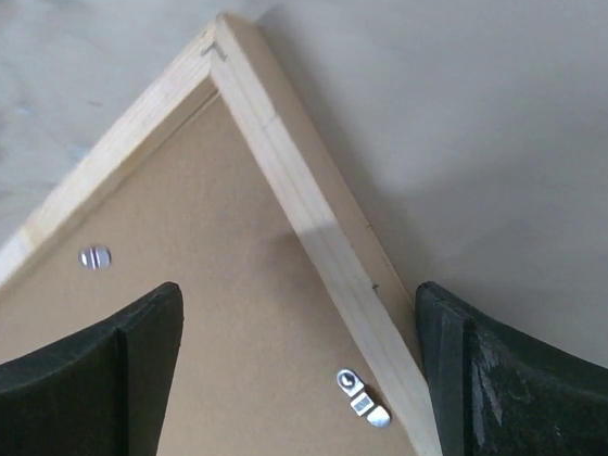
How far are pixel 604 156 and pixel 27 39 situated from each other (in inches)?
9.68

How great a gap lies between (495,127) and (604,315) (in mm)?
59

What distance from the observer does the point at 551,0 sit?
0.397ft

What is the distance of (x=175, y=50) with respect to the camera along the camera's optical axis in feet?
0.601

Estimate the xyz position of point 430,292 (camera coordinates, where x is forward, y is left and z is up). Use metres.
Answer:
(0.133, -0.036, -0.018)

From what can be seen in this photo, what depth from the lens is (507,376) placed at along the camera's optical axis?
8.2 centimetres

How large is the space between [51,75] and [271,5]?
4.91 inches

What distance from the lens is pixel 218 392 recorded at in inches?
7.69

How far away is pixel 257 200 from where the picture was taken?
0.562 feet

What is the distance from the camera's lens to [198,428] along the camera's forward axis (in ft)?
0.672

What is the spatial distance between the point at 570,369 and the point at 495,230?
6.3 centimetres

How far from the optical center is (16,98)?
0.784 ft

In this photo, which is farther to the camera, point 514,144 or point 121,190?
point 121,190

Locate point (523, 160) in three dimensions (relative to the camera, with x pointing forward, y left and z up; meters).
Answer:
(0.130, -0.060, 0.019)

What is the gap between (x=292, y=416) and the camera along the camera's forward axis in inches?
7.06

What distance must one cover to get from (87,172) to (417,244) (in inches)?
5.60

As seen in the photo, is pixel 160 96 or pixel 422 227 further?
pixel 160 96

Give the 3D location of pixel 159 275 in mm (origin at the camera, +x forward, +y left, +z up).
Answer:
(201, 62, -20)

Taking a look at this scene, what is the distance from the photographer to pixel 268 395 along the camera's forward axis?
18.3 centimetres

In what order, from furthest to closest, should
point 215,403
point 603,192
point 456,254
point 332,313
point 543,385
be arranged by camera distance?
point 215,403 > point 332,313 > point 456,254 > point 603,192 > point 543,385

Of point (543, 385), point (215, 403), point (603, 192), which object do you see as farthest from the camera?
point (215, 403)

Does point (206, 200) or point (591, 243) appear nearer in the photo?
point (591, 243)

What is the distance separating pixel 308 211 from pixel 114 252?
107mm
